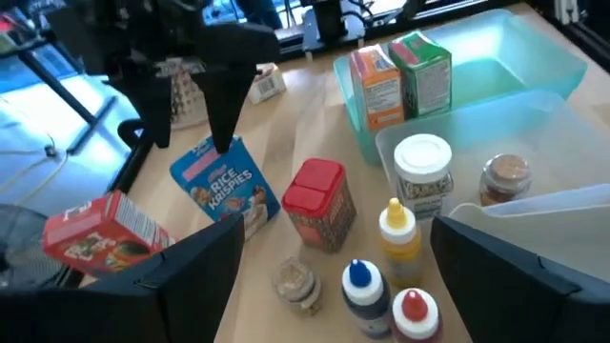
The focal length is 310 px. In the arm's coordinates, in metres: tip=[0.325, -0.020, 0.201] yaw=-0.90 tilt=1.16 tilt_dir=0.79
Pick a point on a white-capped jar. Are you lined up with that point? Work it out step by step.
White-capped jar: at (423, 171)
Where the gripper would land if lowered vertically: below the image
Offset right in the image ≈ 0.058 m
Offset up in the image ≈ 0.111 m
Image right, in the arm's axes = (cos(yaw), sin(yaw)) = (cos(-0.90), sin(-0.90)) = (0.622, -0.783)
Image up, in the arm's axes = (-sin(yaw), cos(yaw)) = (0.783, 0.622)
Move = offset right × image right + offset up × image up = 0.058 × (0.622, -0.783) + 0.111 × (0.783, 0.622) = (0.123, 0.024) m
Goal = tip + move = (0.325, -0.020) + (0.123, 0.024) = (0.448, 0.004) m
Distance to move = √(0.123² + 0.024²) = 0.125 m
Lined up (within 0.02 m)? 0.125 ≥ 0.02, so no
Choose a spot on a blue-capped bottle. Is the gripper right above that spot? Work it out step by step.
Blue-capped bottle: at (363, 292)
Where the gripper would land if lowered vertically: below the image
Offset right in the image ≈ -0.002 m
Offset up in the image ≈ 0.028 m
Image right, in the arm's axes = (cos(yaw), sin(yaw)) = (cos(-0.90), sin(-0.90)) = (0.622, -0.783)
Image up, in the arm's axes = (-sin(yaw), cos(yaw)) = (0.783, 0.622)
Move = offset right × image right + offset up × image up = -0.002 × (0.622, -0.783) + 0.028 × (0.783, 0.622) = (0.021, 0.019) m
Goal = tip + move = (0.325, -0.020) + (0.021, 0.019) = (0.346, -0.001) m
Distance to move = √(0.021² + 0.019²) = 0.028 m
Lined up (within 0.02 m)? 0.028 ≥ 0.02, so no
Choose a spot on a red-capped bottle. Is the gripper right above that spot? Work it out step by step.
Red-capped bottle: at (415, 315)
Where the gripper would land if lowered vertically: below the image
Offset right in the image ≈ 0.027 m
Offset up in the image ≈ 0.008 m
Image right, in the arm's axes = (cos(yaw), sin(yaw)) = (cos(-0.90), sin(-0.90)) = (0.622, -0.783)
Image up, in the arm's axes = (-sin(yaw), cos(yaw)) = (0.783, 0.622)
Move = offset right × image right + offset up × image up = 0.027 × (0.622, -0.783) + 0.008 × (0.783, 0.622) = (0.023, -0.016) m
Goal = tip + move = (0.325, -0.020) + (0.023, -0.016) = (0.348, -0.036) m
Distance to move = √(0.023² + (-0.016)²) = 0.028 m
Lined up (within 0.02 m)? 0.028 ≥ 0.02, so no
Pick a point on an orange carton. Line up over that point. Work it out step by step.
Orange carton: at (377, 85)
Where the gripper would land if lowered vertically: below the image
Offset right in the image ≈ 0.042 m
Offset up in the image ≈ 0.228 m
Image right, in the arm's axes = (cos(yaw), sin(yaw)) = (cos(-0.90), sin(-0.90)) = (0.622, -0.783)
Image up, in the arm's axes = (-sin(yaw), cos(yaw)) = (0.783, 0.622)
Move = offset right × image right + offset up × image up = 0.042 × (0.622, -0.783) + 0.228 × (0.783, 0.622) = (0.205, 0.109) m
Goal = tip + move = (0.325, -0.020) + (0.205, 0.109) = (0.530, 0.089) m
Distance to move = √(0.205² + 0.109²) = 0.232 m
Lined up before moving (within 0.02 m)? 0.232 ≥ 0.02, so no
